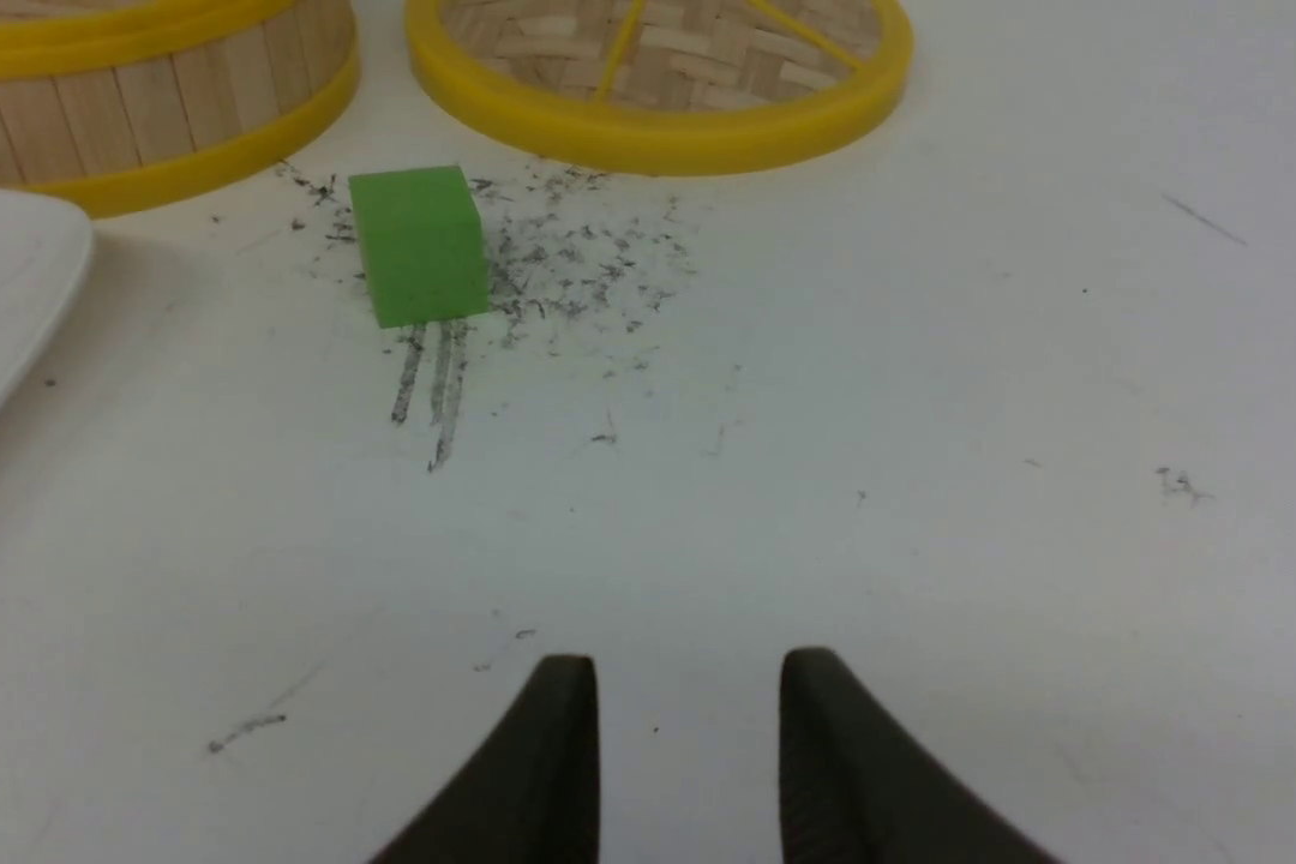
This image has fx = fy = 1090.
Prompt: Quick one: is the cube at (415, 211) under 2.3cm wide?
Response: no

